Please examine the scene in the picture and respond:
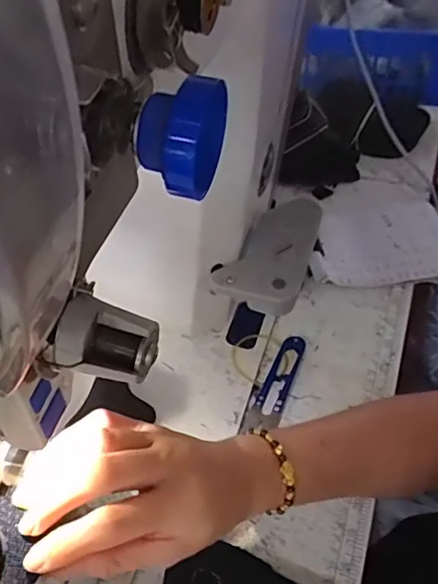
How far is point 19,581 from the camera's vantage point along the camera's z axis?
0.224 meters

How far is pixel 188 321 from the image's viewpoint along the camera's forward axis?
50.1 centimetres

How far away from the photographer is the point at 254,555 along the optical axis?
1.291 feet

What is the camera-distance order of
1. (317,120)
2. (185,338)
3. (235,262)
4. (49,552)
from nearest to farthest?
(49,552) < (235,262) < (185,338) < (317,120)

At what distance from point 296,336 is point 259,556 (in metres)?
0.200

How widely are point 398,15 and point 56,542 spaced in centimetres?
147.4

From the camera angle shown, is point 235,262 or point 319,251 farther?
point 319,251

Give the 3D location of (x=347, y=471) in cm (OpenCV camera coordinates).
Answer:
(8.5, 11.8, 35.9)

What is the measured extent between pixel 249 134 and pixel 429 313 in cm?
44.1

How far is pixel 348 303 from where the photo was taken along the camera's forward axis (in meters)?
0.541

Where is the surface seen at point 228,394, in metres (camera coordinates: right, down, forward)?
(0.009, 0.090, 0.477)

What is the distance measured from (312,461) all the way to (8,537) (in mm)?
189

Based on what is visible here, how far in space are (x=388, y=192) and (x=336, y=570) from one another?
397 millimetres

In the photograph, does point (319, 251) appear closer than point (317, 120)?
Yes

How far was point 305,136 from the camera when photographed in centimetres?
62.9

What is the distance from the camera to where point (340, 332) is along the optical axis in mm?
517

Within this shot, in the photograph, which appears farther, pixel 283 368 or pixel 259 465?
pixel 283 368

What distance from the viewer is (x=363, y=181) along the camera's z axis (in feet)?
2.082

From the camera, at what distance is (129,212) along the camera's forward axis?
407 millimetres

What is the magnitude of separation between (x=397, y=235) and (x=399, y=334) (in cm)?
11.3

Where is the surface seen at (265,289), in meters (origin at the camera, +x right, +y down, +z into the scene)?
(0.035, -0.001, 0.434)

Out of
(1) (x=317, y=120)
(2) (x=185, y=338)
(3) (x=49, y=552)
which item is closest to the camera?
(3) (x=49, y=552)

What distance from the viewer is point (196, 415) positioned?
0.463 meters
